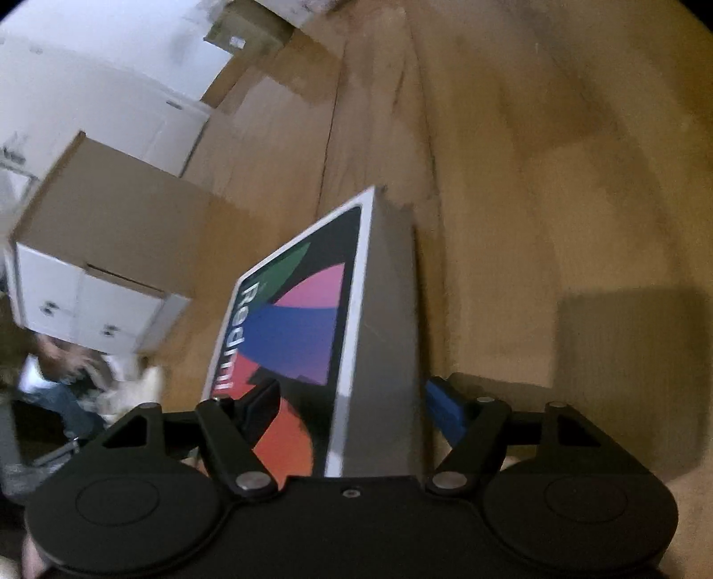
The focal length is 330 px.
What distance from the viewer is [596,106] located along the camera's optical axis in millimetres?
137

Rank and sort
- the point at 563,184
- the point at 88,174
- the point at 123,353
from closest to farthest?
the point at 563,184 → the point at 88,174 → the point at 123,353

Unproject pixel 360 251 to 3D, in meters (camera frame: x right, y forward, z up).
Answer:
(0.003, 0.153, 0.027)

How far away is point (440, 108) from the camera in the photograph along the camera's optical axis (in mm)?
235

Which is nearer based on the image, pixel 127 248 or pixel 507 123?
pixel 507 123

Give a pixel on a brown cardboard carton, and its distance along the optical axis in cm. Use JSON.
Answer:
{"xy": [120, 222], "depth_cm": 47.8}

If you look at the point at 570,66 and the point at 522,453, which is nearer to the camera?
the point at 522,453

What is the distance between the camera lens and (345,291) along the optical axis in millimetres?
148

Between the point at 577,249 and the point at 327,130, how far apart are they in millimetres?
327

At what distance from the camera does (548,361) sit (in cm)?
13.6

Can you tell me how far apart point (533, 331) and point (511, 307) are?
1.8 cm

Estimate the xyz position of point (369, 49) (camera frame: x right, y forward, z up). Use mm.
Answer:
(24, 373, 378)

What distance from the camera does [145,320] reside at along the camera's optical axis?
21.43 inches

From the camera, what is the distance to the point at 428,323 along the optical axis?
0.630ft

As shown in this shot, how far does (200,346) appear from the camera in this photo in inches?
17.47

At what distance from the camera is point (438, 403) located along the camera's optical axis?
111 mm

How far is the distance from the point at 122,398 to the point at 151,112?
152.3 centimetres

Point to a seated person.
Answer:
[58, 379]

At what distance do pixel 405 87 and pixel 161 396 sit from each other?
600mm
